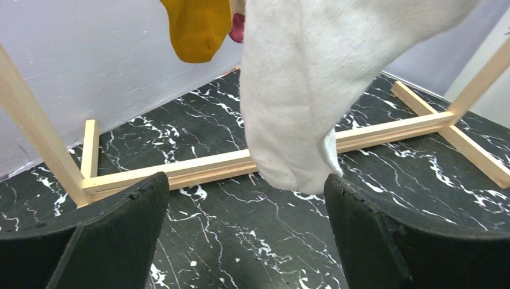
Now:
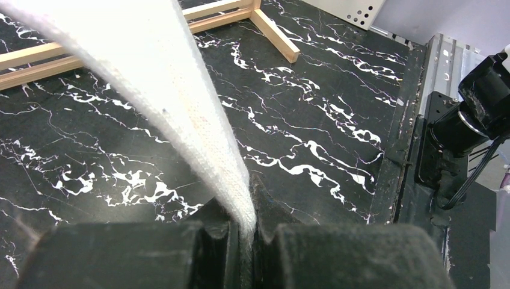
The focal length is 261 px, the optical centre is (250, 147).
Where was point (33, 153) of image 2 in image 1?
[268, 249]
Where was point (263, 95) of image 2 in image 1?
[484, 223]
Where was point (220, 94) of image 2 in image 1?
[435, 213]
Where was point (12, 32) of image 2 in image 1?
[234, 122]
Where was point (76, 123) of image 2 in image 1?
[302, 222]
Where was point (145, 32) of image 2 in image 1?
out of view
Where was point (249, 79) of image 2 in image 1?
[461, 200]
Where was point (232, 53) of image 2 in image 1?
[431, 167]
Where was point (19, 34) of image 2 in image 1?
[239, 123]
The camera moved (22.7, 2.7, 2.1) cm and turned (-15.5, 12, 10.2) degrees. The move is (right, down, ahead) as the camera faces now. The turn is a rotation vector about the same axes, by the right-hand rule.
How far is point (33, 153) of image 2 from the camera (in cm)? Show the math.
In image 1: (268, 249)
Lens distortion: small
With the camera's turn undone = (268, 249) rotated by (15.5, -12, -10.2) degrees = (224, 174)
Parallax in x = 224 − 33 = 191 px
Pixels from centre = 224 − 250 = -26 px
Depth = (focal length × move right − pixels from centre × move ahead) / parallax = (261 × 22.7 − (-26) × 2.1) / 191 = (5924.7 − (-54.6)) / 191 = 5979.3 / 191 = 31.3 cm
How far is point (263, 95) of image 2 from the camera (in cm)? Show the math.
In image 1: (484, 223)
Lens distortion: small
With the camera's turn undone = (484, 223) rotated by (15.5, -12, -10.2) degrees = (399, 114)
Parallax in x = 399 − 263 = 136 px
Pixels from centre = 399 − 250 = 149 px
Depth = (focal length × move right − pixels from centre × move ahead) / parallax = (261 × 22.7 − 149 × 2.1) / 136 = (5924.7 − 312.9) / 136 = 5611.8 / 136 = 41.3 cm
